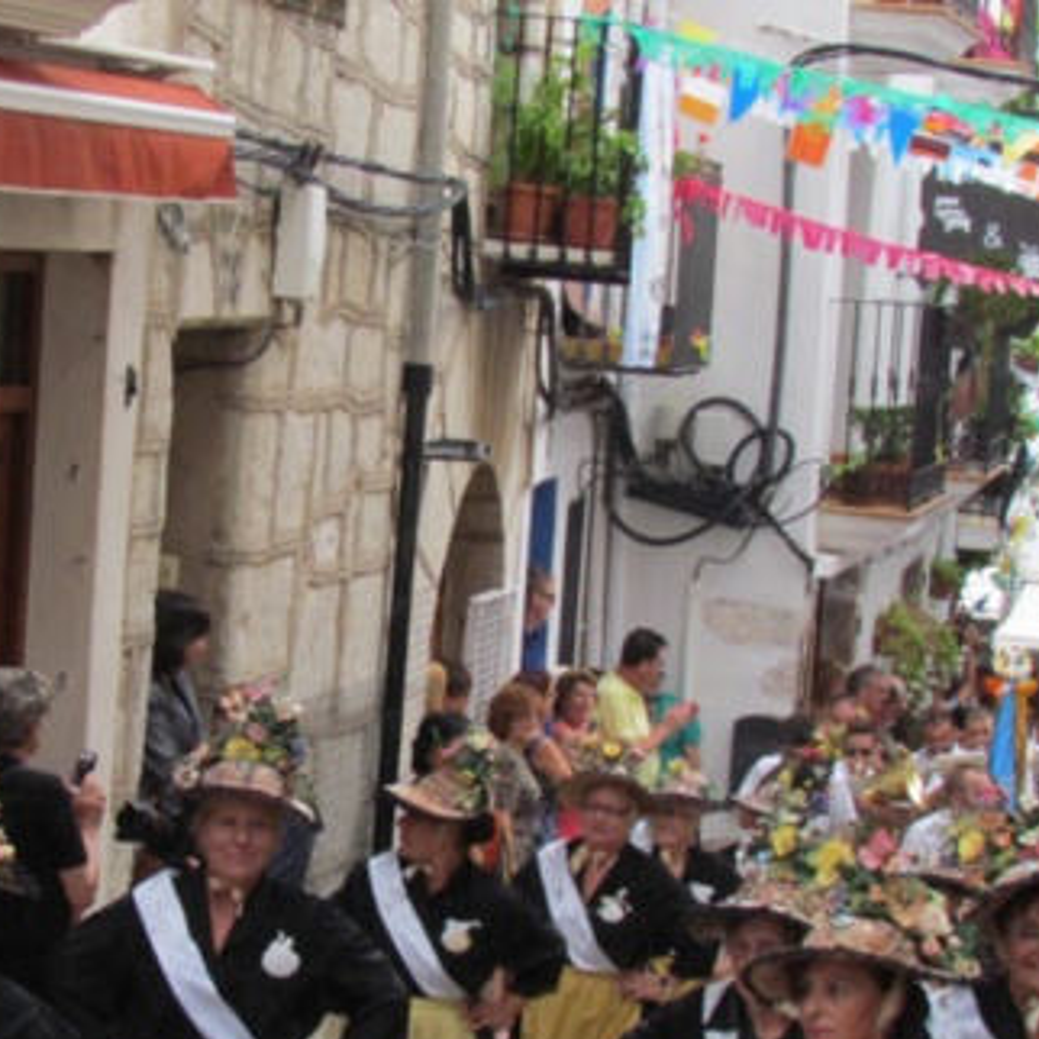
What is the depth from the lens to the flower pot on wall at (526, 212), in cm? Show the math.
Opposite edges: (529, 181), (529, 244)
True span parallel to the image plane: about 28.3 cm
Apparent span = 244 - 181 = 63 px
Focal length: about 3410 px
Distance = focal length * true span / apparent span = 3410 * 28.3 / 63 = 1531.8 cm
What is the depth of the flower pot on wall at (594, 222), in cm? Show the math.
Opposite edges: (591, 195), (591, 251)
True span parallel to the image plane: about 24.9 cm
Apparent span = 251 - 195 = 56 px
Distance = focal length * true span / apparent span = 3410 * 24.9 / 56 = 1516.2 cm
